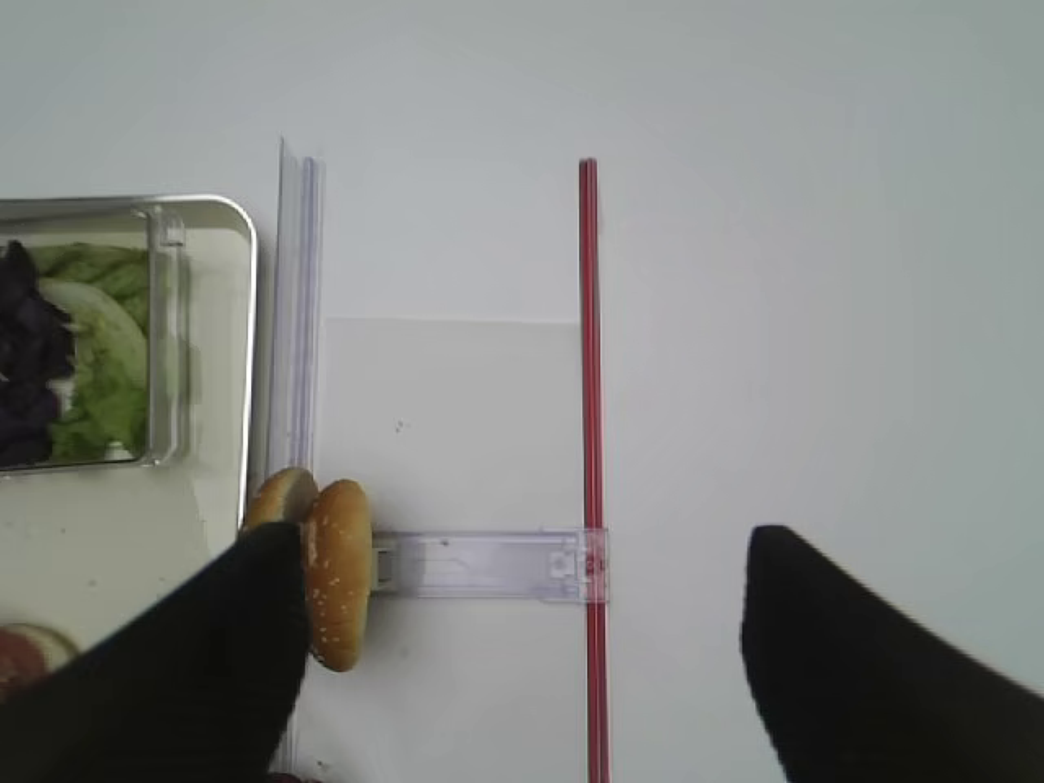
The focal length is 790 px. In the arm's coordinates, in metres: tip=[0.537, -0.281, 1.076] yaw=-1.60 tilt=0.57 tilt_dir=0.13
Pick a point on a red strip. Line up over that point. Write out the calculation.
Red strip: at (589, 170)
Spot straight below the gripper: (578, 532)
Offset right in the picture ≈ 0.007 m
Offset up in the picture ≈ 0.207 m
Picture right, in the arm's axes = (cos(yaw), sin(yaw)) = (cos(-1.60), sin(-1.60)) = (-0.029, -1.000)
Picture up, in the arm's axes = (-sin(yaw), cos(yaw)) = (1.000, -0.029)
Move = offset right × picture right + offset up × picture up = 0.007 × (-0.029, -1.000) + 0.207 × (1.000, -0.029) = (0.207, -0.013) m
Goal = tip + move = (0.537, -0.281) + (0.207, -0.013) = (0.744, -0.294) m
Distance to move = √(0.207² + (-0.013)²) = 0.207 m
Lined up to begin with (within 0.02 m)? 0.207 ≥ 0.02, so no
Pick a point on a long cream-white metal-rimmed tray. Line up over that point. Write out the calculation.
Long cream-white metal-rimmed tray: at (95, 542)
Spot straight below the gripper: (578, 532)
Offset right in the picture ≈ -0.265 m
Offset up in the picture ≈ -0.007 m
Picture right, in the arm's axes = (cos(yaw), sin(yaw)) = (cos(-1.60), sin(-1.60)) = (-0.029, -1.000)
Picture up, in the arm's axes = (-sin(yaw), cos(yaw)) = (1.000, -0.029)
Move = offset right × picture right + offset up × picture up = -0.265 × (-0.029, -1.000) + (-0.007) × (1.000, -0.029) = (0.001, 0.265) m
Goal = tip + move = (0.537, -0.281) + (0.001, 0.265) = (0.538, -0.016) m
Distance to move = √(0.001² + 0.265²) = 0.265 m
Lined up to begin with (within 0.02 m)? 0.265 ≥ 0.02, so no
